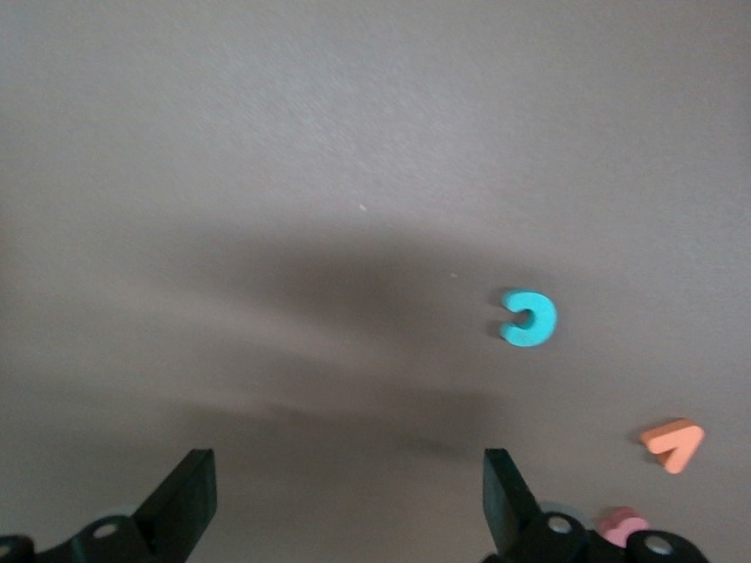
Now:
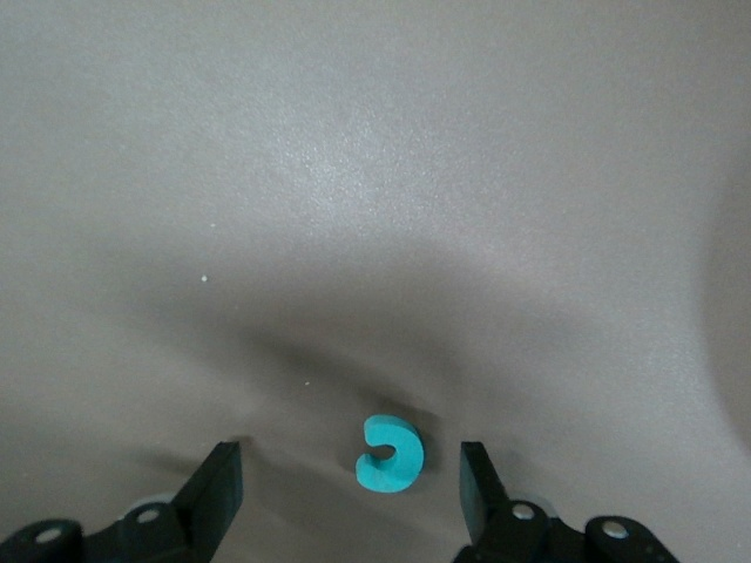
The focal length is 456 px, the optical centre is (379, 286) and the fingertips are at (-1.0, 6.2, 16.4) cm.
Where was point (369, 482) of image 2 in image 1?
[512, 339]
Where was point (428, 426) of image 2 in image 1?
[557, 294]
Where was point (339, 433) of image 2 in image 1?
[483, 309]
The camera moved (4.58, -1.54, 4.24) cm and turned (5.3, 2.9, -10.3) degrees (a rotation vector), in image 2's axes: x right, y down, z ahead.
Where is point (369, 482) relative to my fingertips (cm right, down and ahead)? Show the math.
Same point in image 1: (512, 339)
Lens distortion: small
With the camera's turn undone = (512, 339) rotated by (-5.3, -2.9, 10.3) degrees = (474, 402)
Disparity in x = 474 − 369 = 105 px
Pixels from centre = 474 − 379 = 95 px
Depth = (focal length × move right − pixels from centre × move ahead) / disparity = (456 × 4.58 − 95 × 4.24) / 105 = (2088.48 − 402.8) / 105 = 1685.68 / 105 = 16.1 cm
Right of the camera = (x − centre x) × depth / focal length = (369 − 379) × 16.1 / 456 = -0.4 cm
Down from the camera = (y − centre y) × depth / focal length = (482 − 286) × 16.1 / 456 = 6.9 cm
From the fingertips = (right, down, depth) − fingertips = (-0.4, 6.9, 16.1) − (-1.0, 6.2, 16.4) = (0.6, 0.7, -0.3) cm
Is that point where the fingertips would close? yes
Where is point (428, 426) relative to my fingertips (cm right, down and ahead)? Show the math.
Same point in image 1: (557, 294)
Lens distortion: small
With the camera's turn undone = (557, 294) rotated by (-5.3, -2.9, 10.3) degrees = (524, 365)
Disparity in x = 524 − 428 = 96 px
Pixels from centre = 524 − 379 = 145 px
Depth = (focal length × move right − pixels from centre × move ahead) / disparity = (456 × 4.58 − 145 × 4.24) / 96 = (2088.48 − 614.8) / 96 = 1473.68 / 96 = 15.4 cm
Right of the camera = (x − centre x) × depth / focal length = (428 − 379) × 15.4 / 456 = 1.7 cm
Down from the camera = (y − centre y) × depth / focal length = (426 − 286) × 15.4 / 456 = 4.7 cm
From the fingertips = (right, down, depth) − fingertips = (1.7, 4.7, 15.4) − (-1.0, 6.2, 16.4) = (2.7, -1.5, -1.0) cm
Is that point where the fingertips would close? maybe
